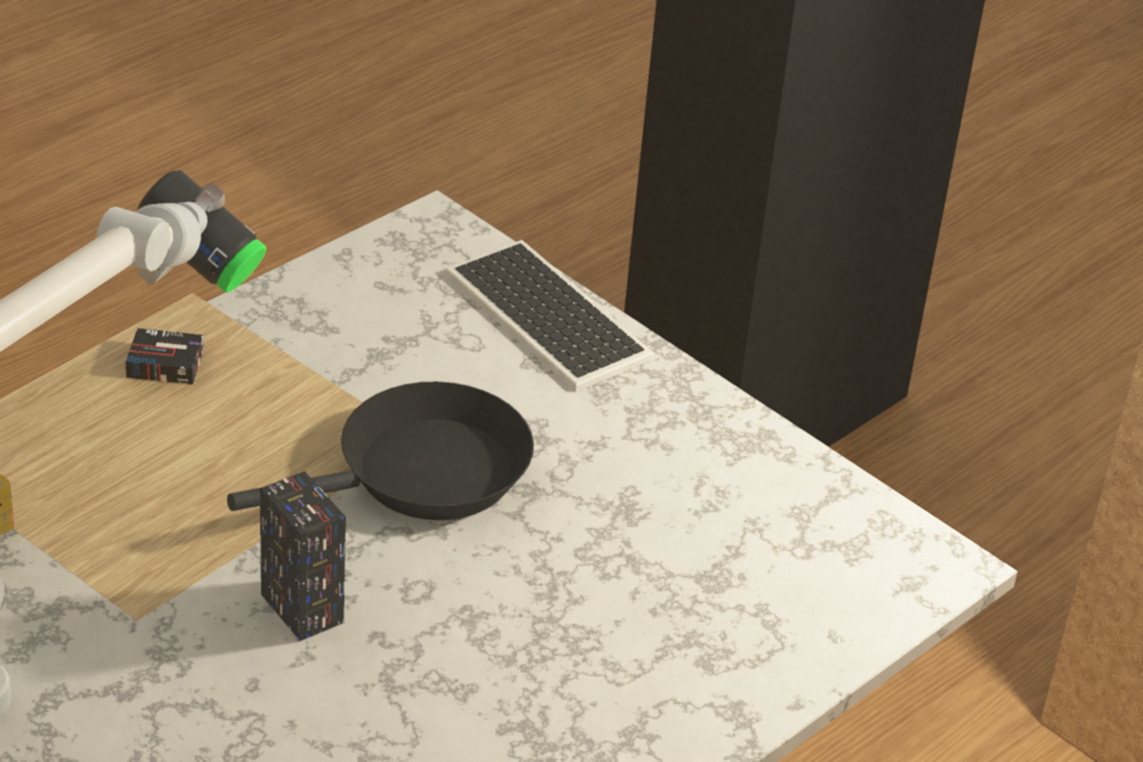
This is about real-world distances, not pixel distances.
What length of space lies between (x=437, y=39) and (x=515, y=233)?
73.5 centimetres

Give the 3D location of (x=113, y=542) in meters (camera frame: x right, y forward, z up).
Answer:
(-0.547, 3.019, -0.194)

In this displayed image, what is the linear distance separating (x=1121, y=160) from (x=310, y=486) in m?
2.920

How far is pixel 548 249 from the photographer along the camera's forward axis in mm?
4938

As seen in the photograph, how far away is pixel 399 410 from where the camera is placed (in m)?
3.219

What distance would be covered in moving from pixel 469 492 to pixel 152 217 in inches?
21.63

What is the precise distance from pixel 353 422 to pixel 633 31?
260.9 cm

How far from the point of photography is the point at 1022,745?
398.4cm

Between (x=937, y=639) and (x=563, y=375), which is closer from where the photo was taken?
(x=937, y=639)

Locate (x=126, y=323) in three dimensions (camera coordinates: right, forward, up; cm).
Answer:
(-82.1, 466.3, 10.6)

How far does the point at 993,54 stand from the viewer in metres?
5.633

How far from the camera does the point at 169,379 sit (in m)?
3.257

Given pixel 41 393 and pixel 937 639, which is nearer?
pixel 937 639

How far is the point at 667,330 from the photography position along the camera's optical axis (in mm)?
4255

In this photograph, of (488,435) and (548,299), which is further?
(548,299)

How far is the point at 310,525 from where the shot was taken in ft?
9.248

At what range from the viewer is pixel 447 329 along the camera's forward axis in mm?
3389
